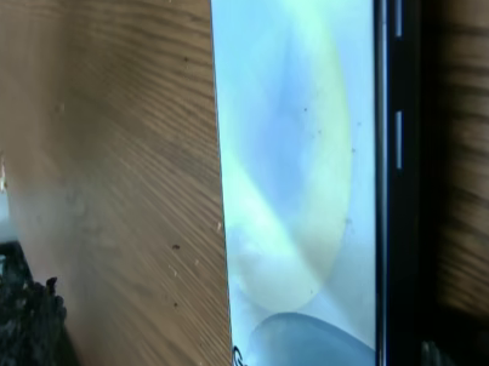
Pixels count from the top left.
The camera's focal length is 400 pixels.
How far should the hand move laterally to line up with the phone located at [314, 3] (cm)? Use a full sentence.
The left/right gap between the gripper fingers and the phone located at [314, 3] measures 2.2 cm right.
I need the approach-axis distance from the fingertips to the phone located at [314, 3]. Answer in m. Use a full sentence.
Moving straight along its axis, the tool tip reaches the level of the phone located at [314, 3] after 0.023 m.
